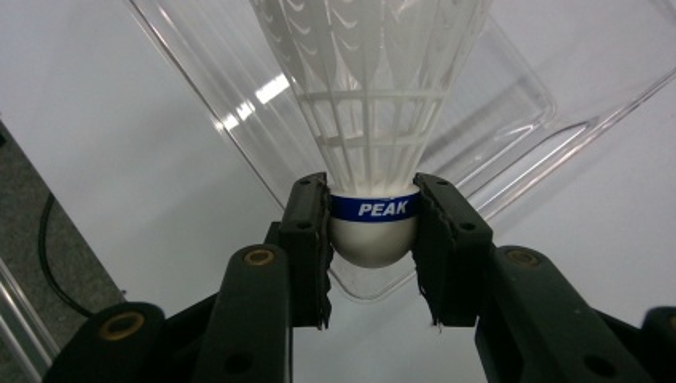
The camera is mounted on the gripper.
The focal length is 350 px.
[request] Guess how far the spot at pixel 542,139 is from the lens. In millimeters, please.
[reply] About 200 mm from the camera.
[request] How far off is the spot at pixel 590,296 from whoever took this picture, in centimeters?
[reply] Approximately 19.9 cm.
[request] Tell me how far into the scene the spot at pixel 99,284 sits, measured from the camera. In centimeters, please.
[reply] It's 78.3 cm away.
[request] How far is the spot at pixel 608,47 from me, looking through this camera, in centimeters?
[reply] The camera is 20.3 cm from the spot at pixel 608,47.
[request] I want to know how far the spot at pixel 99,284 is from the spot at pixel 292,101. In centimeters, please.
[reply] Approximately 82.5 cm.
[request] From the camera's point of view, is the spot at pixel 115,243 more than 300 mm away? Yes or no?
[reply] no
